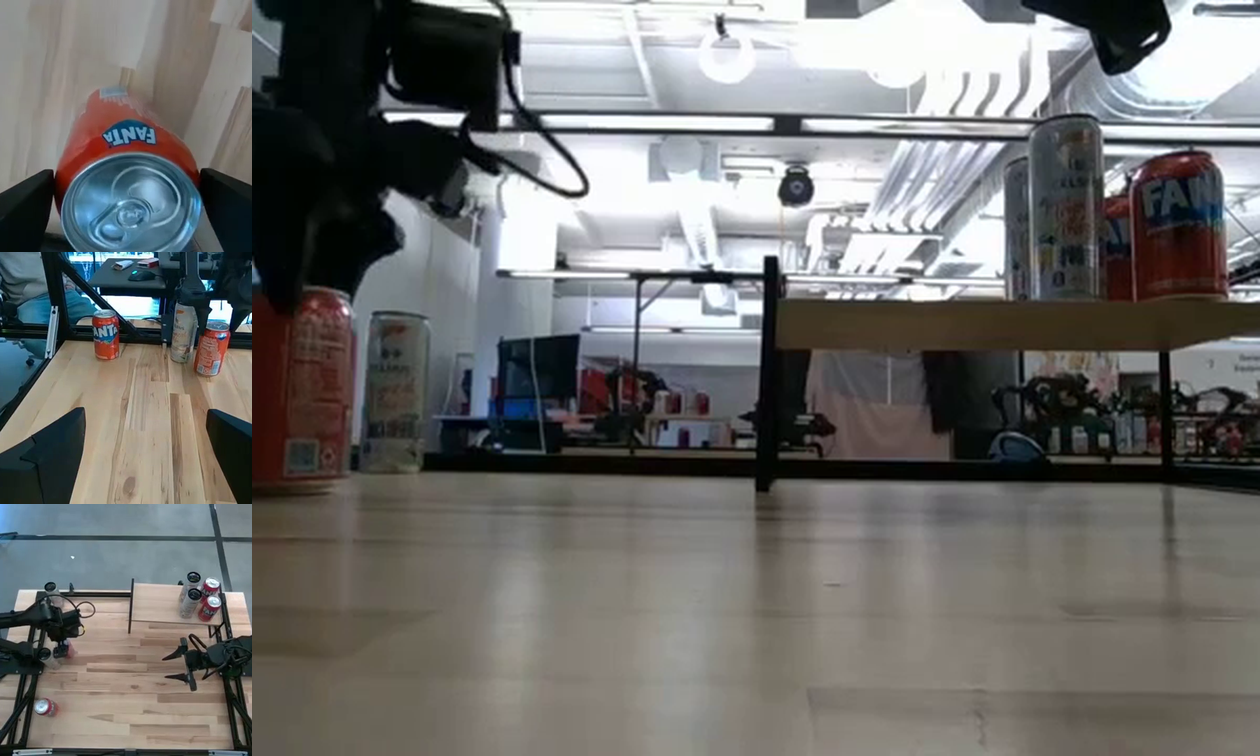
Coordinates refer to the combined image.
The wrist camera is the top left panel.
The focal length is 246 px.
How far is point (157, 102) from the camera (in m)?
0.204
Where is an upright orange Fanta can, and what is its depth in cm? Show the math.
Pixel: (127, 188)
Endpoints: (70, 243), (171, 134)
Apparent size = √((171 − 70)² + (243 − 134)²) = 149 px
Real size ≈ 5.9 cm
Depth = focal length × real size / apparent size = 246 × 5.9 / 149 = 9.7 cm
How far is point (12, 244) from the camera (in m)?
0.069
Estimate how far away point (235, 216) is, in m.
0.081
